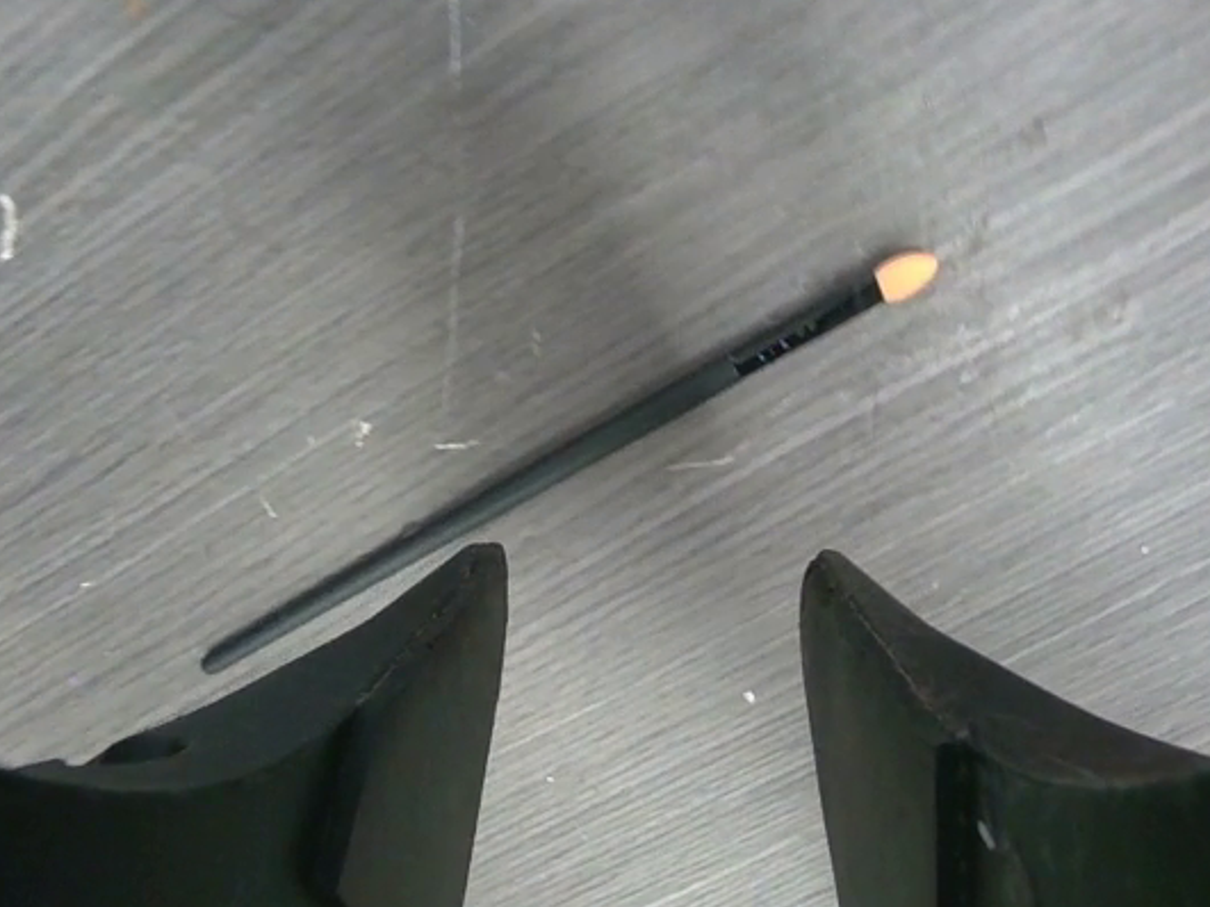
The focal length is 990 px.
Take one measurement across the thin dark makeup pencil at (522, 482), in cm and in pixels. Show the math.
Actual size ≈ 15.6 cm
Edges: (203, 659), (881, 284)
Size in pixels = √((881 − 203)² + (659 − 284)²) = 775 px
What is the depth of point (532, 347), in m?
0.18
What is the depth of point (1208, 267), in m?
0.18
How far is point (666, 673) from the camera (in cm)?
20.7
